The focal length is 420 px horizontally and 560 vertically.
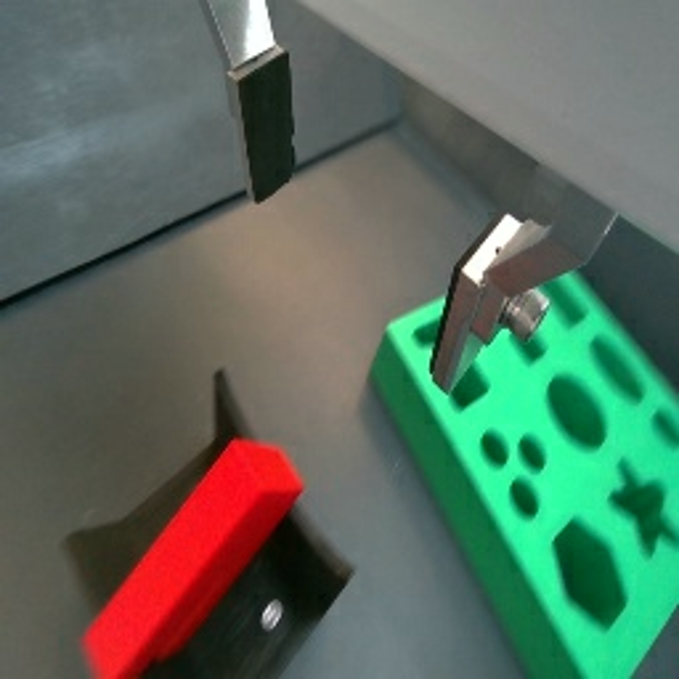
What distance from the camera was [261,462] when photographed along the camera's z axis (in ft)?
0.66

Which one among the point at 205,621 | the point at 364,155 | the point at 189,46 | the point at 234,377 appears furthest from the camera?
the point at 364,155

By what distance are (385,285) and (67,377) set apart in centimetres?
28.9

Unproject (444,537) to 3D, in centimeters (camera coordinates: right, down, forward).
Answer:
(8.7, 11.4, 31.6)

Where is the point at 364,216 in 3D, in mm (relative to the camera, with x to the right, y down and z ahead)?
(38, -106, 473)

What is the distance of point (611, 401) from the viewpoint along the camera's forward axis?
0.35 meters

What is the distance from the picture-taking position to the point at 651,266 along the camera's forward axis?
0.44m

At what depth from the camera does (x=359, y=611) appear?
0.28m

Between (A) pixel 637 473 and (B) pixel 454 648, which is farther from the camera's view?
(A) pixel 637 473

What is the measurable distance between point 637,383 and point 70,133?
1.718 feet

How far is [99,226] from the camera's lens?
1.160ft

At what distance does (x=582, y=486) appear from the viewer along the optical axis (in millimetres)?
305

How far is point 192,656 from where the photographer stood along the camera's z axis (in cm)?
24.0

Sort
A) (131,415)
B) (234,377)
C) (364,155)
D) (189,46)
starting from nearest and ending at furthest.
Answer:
(131,415), (234,377), (189,46), (364,155)

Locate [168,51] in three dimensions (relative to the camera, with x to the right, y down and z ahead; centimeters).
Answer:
(-15.4, -20.4, 38.6)

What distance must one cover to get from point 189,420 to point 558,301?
1.207 feet

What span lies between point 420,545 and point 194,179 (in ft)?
1.06

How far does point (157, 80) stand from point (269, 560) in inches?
13.08

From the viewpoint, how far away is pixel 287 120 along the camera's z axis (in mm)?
152

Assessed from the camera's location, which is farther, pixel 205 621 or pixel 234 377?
pixel 234 377

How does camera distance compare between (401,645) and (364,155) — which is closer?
(401,645)

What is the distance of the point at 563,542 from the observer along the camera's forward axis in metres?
0.31

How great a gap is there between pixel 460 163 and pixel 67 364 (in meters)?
0.48
